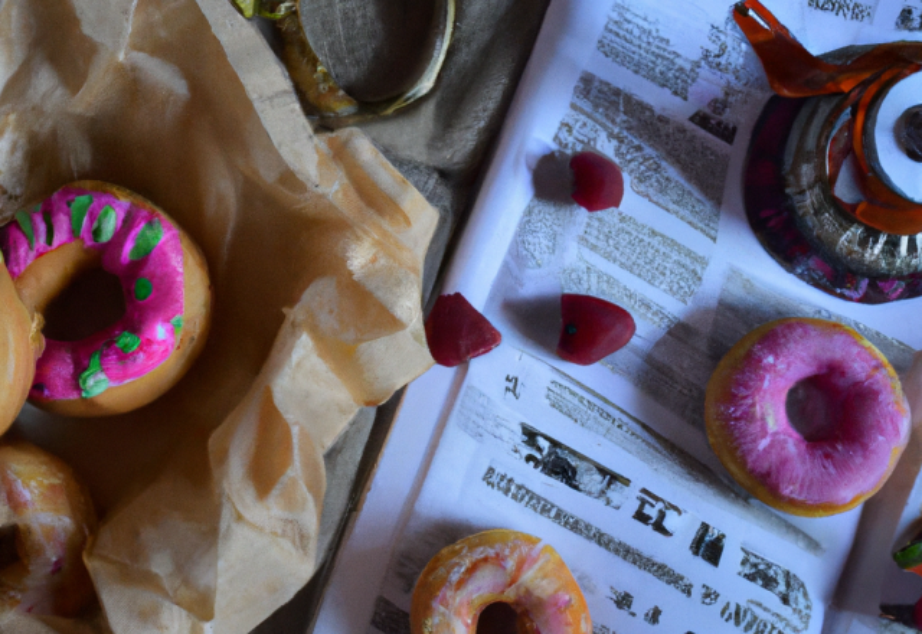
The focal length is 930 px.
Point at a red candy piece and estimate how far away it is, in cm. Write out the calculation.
Pixel: (592, 329)
Opposite edges: (561, 335), (633, 322)
Size in pixels = √((633 − 561)² + (335 − 322)²) = 73 px
Real size ≈ 3.1 cm
Depth = focal length × real size / size in pixels = 930 × 3.1 / 73 = 39.5 cm
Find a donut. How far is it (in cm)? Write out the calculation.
Pixel: (824, 414)
Opposite edges: (719, 363), (892, 469)
Size in pixels = √((892 − 719)² + (469 − 363)²) = 203 px
Real size ≈ 8.4 cm
Depth = focal length × real size / size in pixels = 930 × 8.4 / 203 = 38.5 cm
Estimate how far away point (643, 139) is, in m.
0.42
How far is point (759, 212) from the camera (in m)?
0.41
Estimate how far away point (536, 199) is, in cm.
40.1
